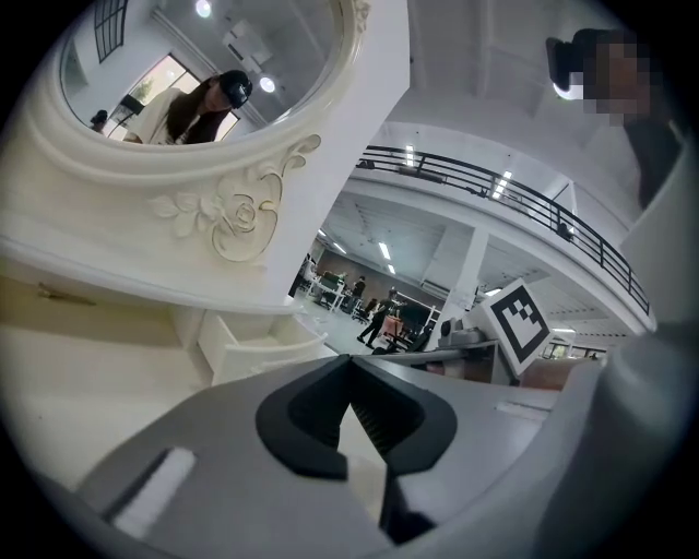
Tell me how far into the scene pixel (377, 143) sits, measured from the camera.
3749 mm
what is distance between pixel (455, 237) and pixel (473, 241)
605 mm
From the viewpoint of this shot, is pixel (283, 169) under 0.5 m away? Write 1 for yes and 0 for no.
1
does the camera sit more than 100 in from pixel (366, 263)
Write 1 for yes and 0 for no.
1
